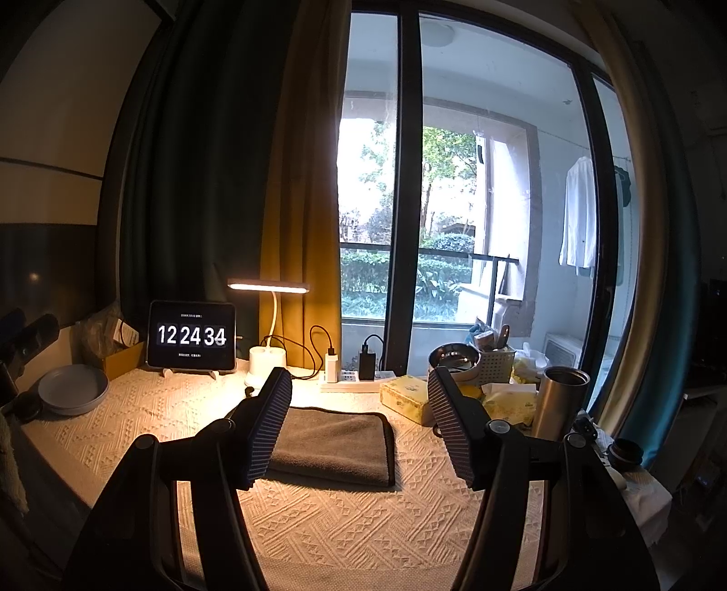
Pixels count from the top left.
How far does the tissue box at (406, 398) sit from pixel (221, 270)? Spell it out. Fifty-four centimetres
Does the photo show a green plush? No
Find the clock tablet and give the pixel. (192, 335)
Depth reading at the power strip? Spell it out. Sixty-six centimetres
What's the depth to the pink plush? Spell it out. Not in frame
